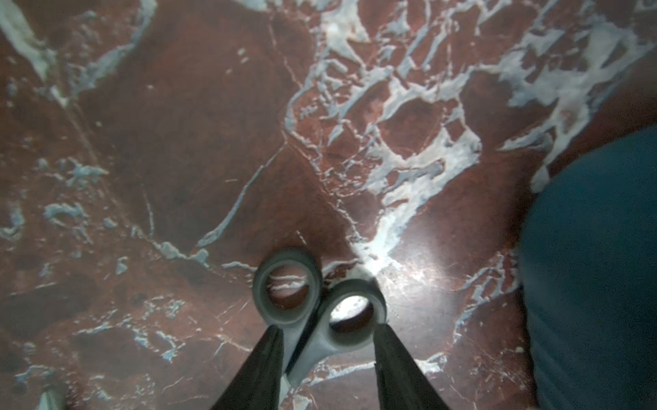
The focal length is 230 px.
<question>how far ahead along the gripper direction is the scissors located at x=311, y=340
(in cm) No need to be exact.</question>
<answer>1 centimetre</answer>
